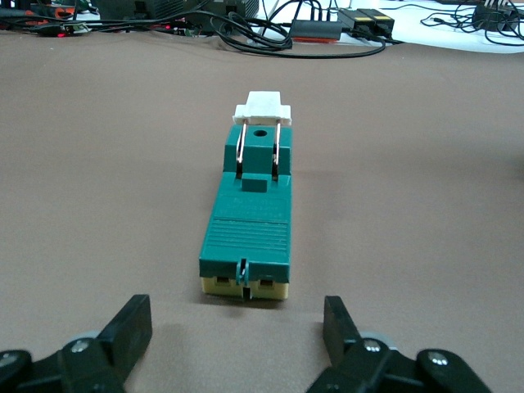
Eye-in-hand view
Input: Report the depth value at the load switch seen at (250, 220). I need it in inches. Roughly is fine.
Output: about 7 in
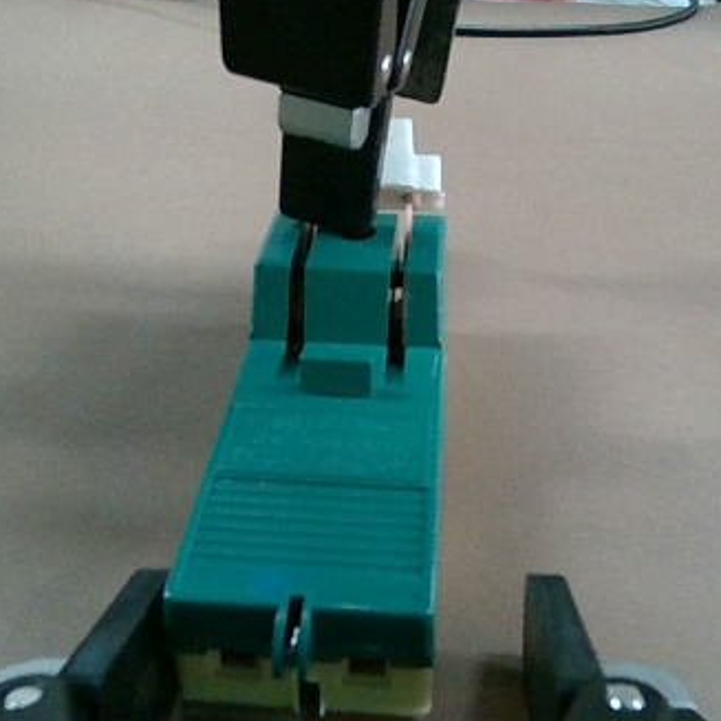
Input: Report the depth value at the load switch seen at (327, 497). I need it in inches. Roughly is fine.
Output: about 6 in
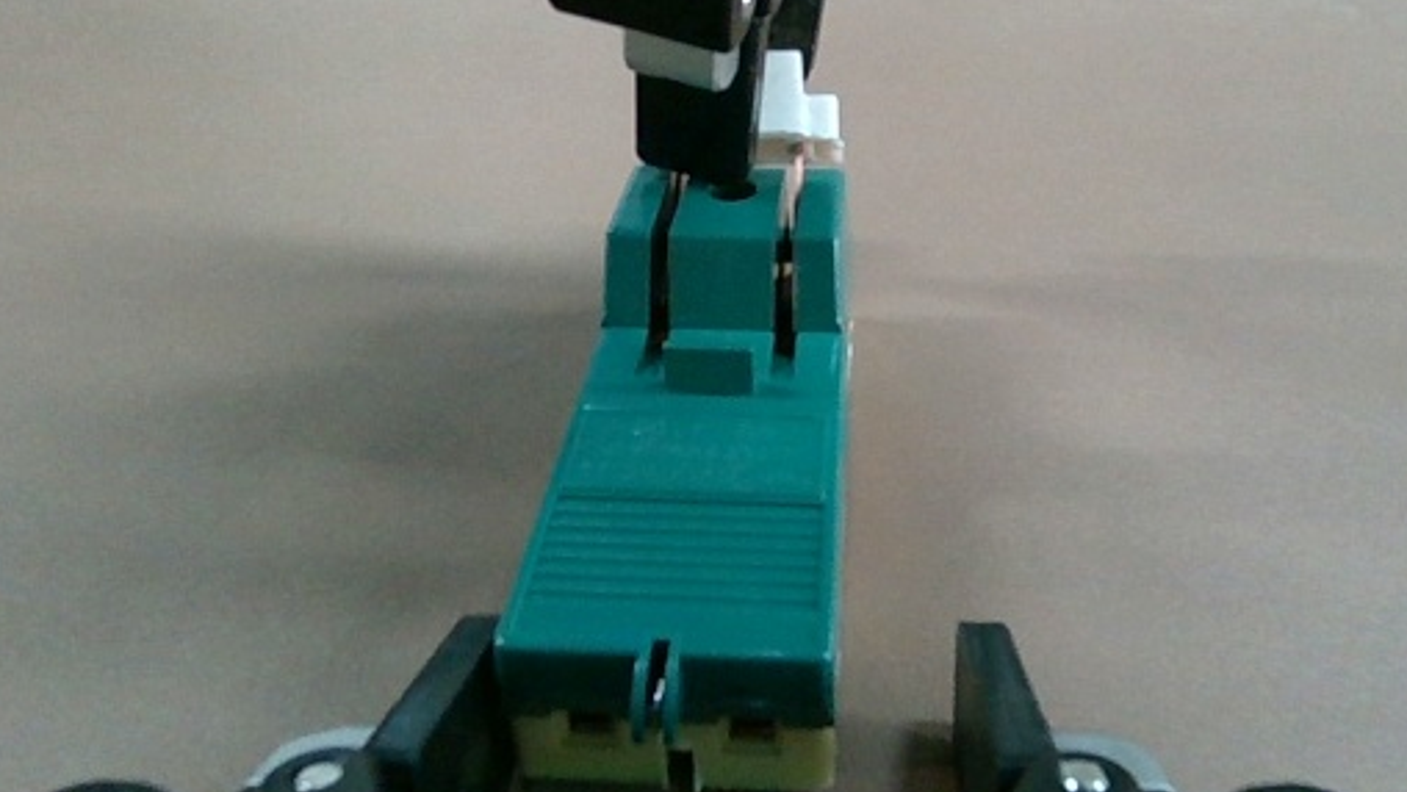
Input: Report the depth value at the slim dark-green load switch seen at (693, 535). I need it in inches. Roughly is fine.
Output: about 6 in
